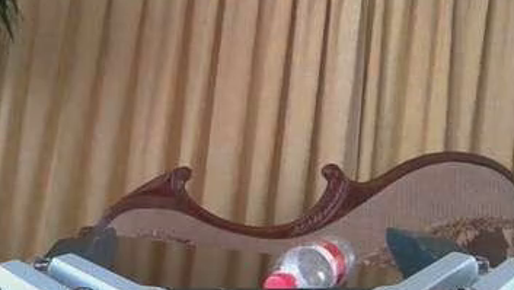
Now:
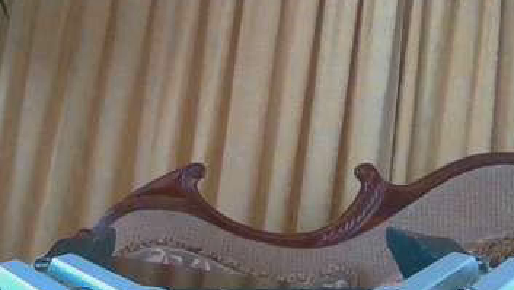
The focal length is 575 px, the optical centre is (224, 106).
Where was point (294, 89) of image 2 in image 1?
[270, 98]
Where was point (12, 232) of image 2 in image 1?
[16, 233]
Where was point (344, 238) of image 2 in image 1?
[313, 229]
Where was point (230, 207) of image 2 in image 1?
[214, 204]
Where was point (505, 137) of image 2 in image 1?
[458, 138]
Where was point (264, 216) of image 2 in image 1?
[244, 212]
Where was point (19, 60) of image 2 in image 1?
[21, 76]
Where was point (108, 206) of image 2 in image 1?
[105, 207]
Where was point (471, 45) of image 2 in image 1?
[426, 56]
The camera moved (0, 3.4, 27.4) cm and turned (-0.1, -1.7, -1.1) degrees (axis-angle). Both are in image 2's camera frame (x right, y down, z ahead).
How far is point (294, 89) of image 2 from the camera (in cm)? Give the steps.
Match in image 1: (270, 98)
Lens distortion: small
With the camera's turn undone = (270, 98) rotated by (0.1, 1.7, 1.1) degrees = (287, 98)
Parallax in y = 98 - 89 = 9 px, too small to triangulate
Depth by eye ≈ 240.4 cm
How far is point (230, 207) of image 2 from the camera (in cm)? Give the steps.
Match in image 1: (214, 204)
Lens distortion: small
With the camera's turn undone = (214, 204) rotated by (0.1, 1.7, 1.1) degrees = (229, 203)
Parallax in y = 203 - 207 = -4 px, too small to triangulate
Depth by eye ≈ 234.8 cm
